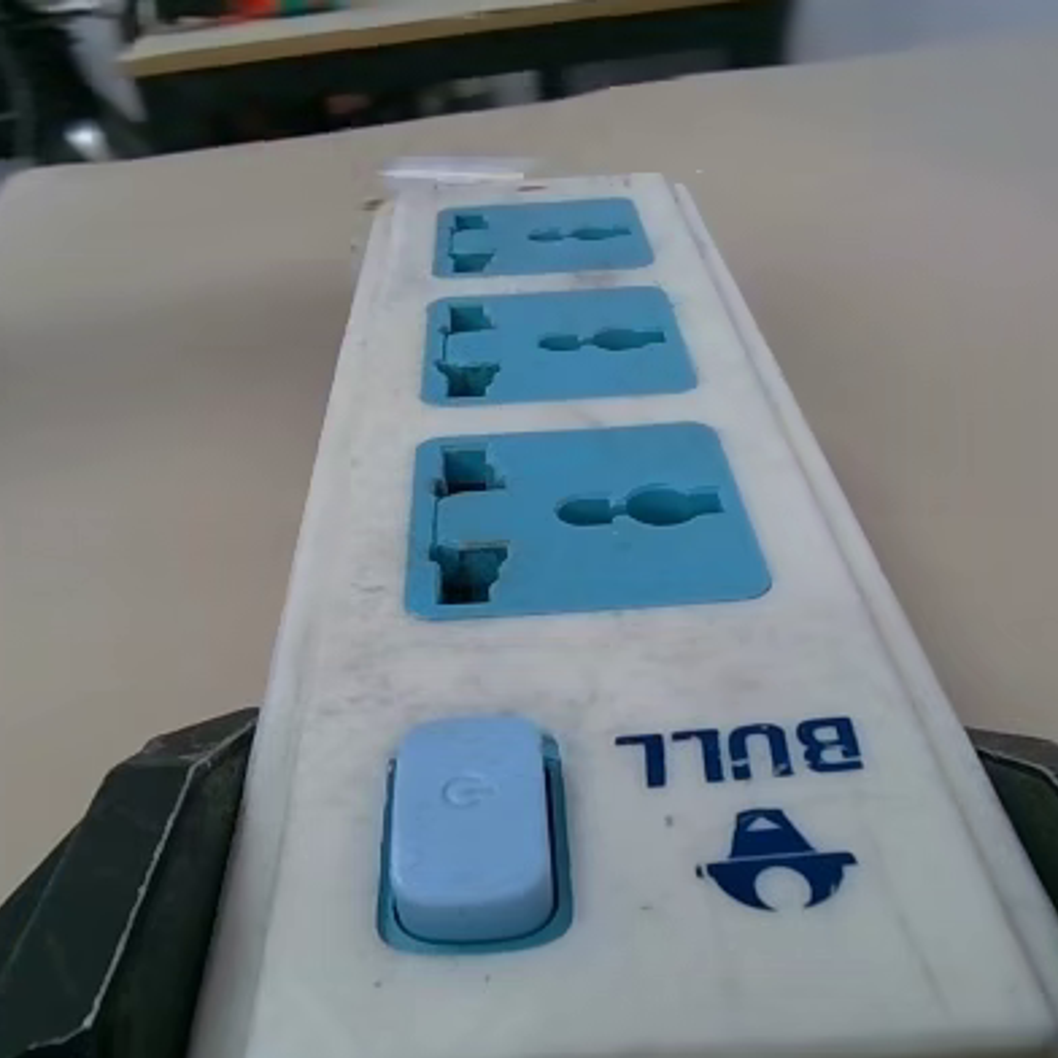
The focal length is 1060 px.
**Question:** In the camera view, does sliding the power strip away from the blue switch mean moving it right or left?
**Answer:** right

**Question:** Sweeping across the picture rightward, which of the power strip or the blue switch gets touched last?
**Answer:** the power strip

